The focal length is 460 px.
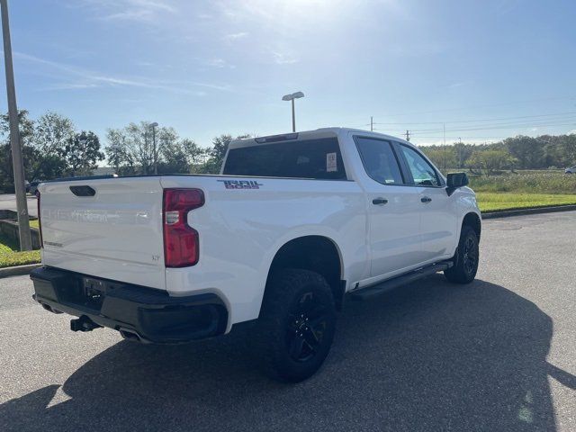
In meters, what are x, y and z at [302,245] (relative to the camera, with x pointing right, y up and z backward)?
(0.12, -0.24, -3.73)

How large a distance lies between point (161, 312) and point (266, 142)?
8.79 ft

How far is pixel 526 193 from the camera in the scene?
31.7m

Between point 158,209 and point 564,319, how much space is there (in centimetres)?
425

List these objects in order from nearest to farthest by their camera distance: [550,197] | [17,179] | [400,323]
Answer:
[400,323] → [17,179] → [550,197]

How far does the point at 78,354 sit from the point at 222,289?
196 cm

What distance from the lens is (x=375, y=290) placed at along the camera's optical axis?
4.23 m

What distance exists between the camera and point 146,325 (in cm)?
270

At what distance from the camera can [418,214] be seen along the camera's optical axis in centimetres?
498

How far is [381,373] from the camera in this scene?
3.55 metres

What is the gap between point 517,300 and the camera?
548 cm

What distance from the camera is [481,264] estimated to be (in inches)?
303

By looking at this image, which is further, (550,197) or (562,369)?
(550,197)

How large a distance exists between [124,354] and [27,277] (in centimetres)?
413

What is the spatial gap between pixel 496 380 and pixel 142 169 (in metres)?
49.8

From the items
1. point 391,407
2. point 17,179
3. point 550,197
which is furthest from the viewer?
point 550,197

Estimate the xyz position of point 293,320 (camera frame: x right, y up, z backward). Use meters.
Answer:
(0.04, -0.76, -3.38)

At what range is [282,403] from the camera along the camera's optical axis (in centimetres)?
313

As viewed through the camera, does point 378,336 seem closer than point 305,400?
No

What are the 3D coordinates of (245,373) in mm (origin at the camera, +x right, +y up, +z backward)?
(-332, -1225, -3604)

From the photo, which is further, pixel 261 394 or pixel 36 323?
pixel 36 323

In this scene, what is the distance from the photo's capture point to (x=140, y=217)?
113 inches

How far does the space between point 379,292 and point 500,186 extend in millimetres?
35304
